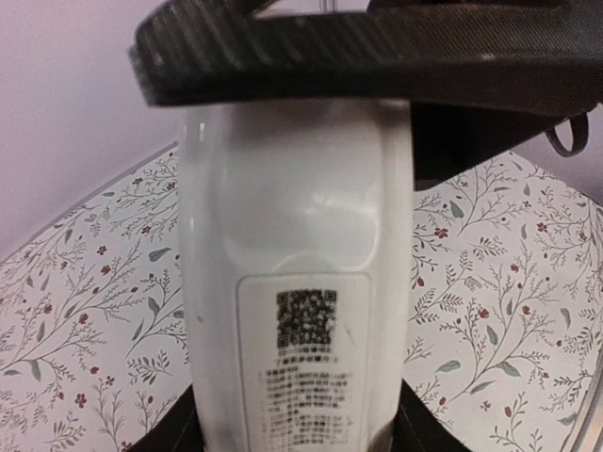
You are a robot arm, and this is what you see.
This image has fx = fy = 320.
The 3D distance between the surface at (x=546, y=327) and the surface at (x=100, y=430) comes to forty-nine centimetres.
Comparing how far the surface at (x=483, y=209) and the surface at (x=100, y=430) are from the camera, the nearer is the surface at (x=100, y=430).
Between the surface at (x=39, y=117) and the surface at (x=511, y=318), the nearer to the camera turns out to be the surface at (x=511, y=318).
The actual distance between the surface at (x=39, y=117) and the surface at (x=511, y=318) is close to seventy centimetres.
